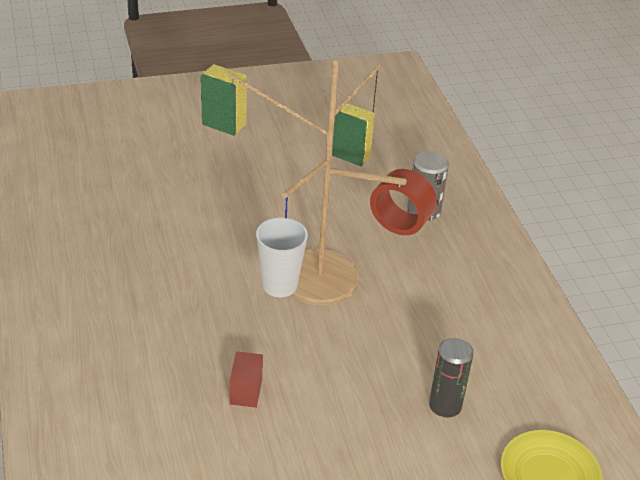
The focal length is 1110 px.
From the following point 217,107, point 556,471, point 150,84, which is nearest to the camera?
point 556,471

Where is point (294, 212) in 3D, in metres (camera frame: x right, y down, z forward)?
(-0.048, -0.052, 2.100)

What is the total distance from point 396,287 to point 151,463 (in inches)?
21.85

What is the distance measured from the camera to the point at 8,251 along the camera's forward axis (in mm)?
1977

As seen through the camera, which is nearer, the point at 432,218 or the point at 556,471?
the point at 556,471

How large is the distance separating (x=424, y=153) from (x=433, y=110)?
1.135 ft

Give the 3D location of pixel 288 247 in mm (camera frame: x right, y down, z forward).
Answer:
(-49, 12, 1740)

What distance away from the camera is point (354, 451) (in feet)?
5.530

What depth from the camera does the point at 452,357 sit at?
1659mm

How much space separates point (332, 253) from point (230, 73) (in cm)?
39.8

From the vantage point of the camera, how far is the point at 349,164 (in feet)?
7.288

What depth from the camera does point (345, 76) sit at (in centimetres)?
246.1

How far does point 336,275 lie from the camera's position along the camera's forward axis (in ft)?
6.416

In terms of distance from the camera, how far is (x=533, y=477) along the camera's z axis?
1.662 metres

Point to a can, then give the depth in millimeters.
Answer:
(450, 377), 1678 millimeters

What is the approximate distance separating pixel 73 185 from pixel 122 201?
107mm

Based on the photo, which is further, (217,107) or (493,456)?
(217,107)

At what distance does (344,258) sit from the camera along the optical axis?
1990 millimetres
